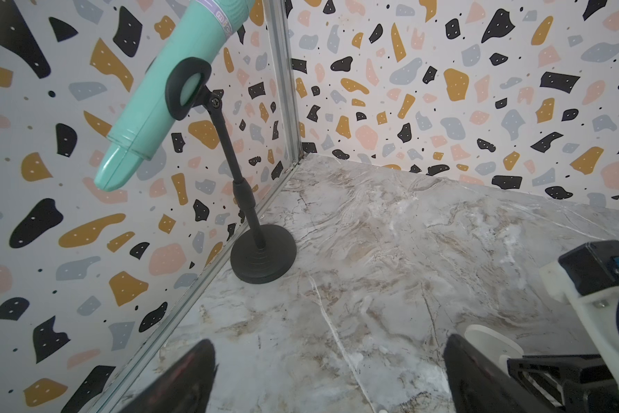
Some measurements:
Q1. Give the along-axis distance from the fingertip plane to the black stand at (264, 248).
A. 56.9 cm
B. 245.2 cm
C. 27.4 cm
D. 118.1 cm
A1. C. 27.4 cm

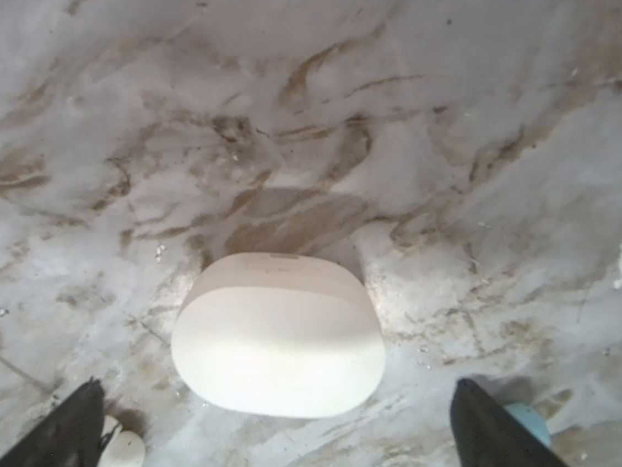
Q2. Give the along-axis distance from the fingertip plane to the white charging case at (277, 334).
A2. 1.0 cm.

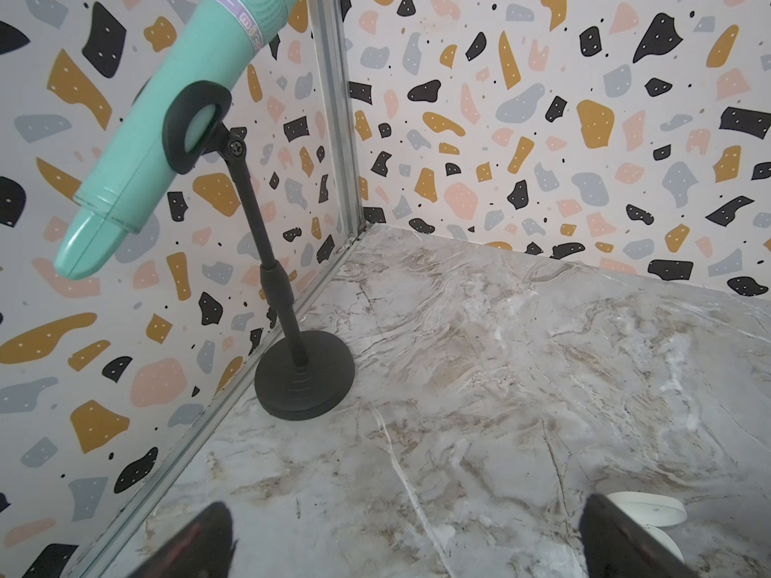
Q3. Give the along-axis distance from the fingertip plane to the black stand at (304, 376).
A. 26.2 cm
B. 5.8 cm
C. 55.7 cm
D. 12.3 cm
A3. A. 26.2 cm

